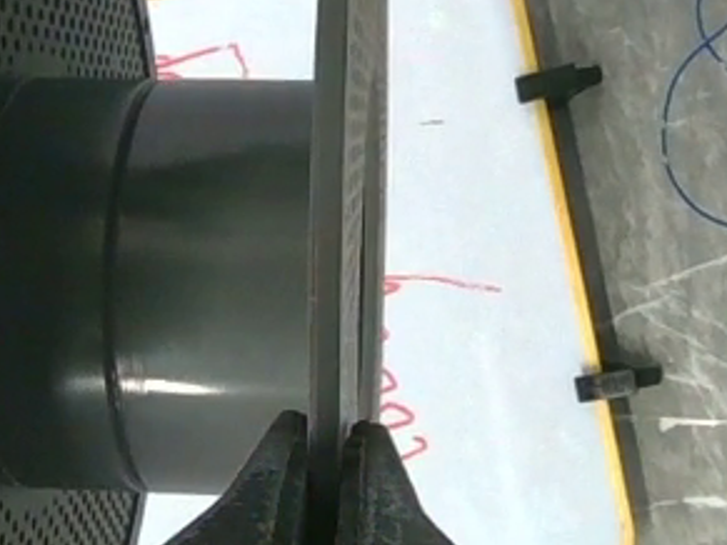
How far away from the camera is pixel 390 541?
0.098m

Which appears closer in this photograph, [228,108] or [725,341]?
[228,108]

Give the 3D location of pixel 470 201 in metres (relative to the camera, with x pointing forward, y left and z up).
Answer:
(0.548, -0.055, 0.036)

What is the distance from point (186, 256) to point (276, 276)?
0.045 ft

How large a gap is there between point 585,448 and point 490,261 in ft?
0.351

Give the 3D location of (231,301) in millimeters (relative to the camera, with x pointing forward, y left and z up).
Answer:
(161, 19, -4)

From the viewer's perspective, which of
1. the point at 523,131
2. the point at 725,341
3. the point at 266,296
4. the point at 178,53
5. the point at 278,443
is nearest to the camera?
the point at 278,443

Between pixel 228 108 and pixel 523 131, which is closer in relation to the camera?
pixel 228 108

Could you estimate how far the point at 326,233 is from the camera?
0.390 ft

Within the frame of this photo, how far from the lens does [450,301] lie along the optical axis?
1.818ft

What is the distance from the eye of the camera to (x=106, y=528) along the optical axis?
0.197 m

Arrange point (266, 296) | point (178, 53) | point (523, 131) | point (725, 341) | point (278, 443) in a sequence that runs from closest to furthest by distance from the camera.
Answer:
point (278, 443)
point (266, 296)
point (725, 341)
point (523, 131)
point (178, 53)

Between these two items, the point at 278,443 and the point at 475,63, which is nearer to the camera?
the point at 278,443

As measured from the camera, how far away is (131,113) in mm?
171

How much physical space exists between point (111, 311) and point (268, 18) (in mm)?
424

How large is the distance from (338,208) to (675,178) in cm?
40.6

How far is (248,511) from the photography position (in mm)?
106

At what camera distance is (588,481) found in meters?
0.546

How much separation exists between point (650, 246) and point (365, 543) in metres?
0.445

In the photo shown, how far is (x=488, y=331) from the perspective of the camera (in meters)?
0.551

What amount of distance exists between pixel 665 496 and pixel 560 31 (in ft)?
0.797

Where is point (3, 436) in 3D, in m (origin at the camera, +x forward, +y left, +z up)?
(0.163, 0.054, -0.025)

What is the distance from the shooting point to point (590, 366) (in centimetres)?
54.1
